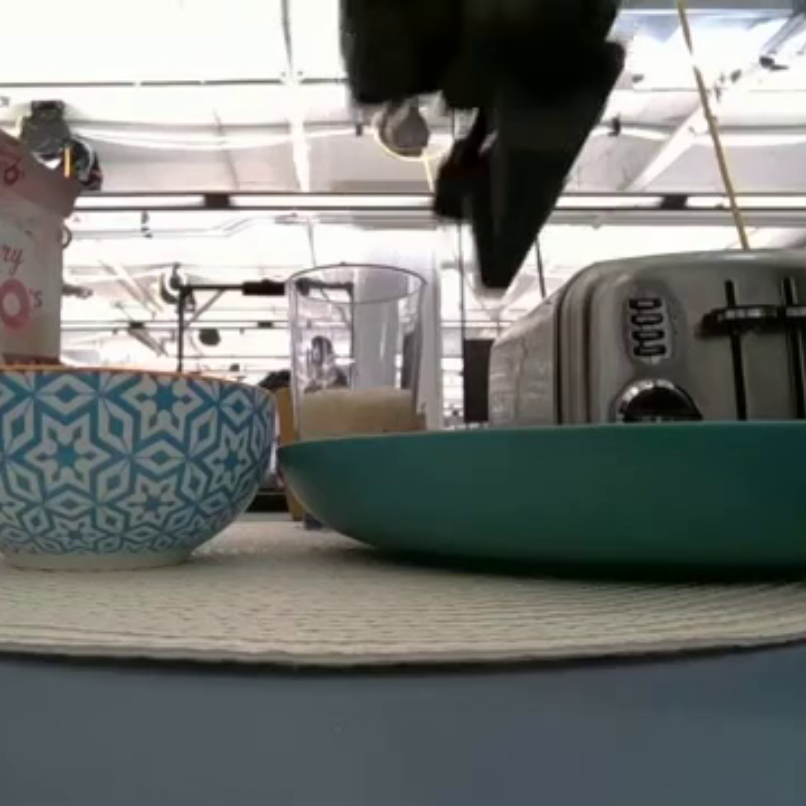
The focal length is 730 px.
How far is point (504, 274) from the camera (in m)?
0.311
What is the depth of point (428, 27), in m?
0.311
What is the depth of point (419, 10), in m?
0.303
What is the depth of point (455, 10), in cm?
30.5
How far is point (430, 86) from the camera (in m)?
0.344
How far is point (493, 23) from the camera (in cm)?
26.4
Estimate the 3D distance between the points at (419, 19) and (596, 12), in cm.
7.5
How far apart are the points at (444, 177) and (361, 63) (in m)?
0.066
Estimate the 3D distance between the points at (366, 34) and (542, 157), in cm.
9.9
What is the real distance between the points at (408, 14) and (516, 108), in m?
0.070
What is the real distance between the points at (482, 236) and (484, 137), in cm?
6.1
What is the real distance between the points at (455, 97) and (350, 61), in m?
0.052
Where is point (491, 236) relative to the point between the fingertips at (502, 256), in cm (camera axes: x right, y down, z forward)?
0.2, -1.4, 2.7
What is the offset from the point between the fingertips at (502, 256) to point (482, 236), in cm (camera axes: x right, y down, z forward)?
-0.2, -1.4, 2.7
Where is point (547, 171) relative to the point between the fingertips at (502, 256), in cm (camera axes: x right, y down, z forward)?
1.1, -2.7, -2.3
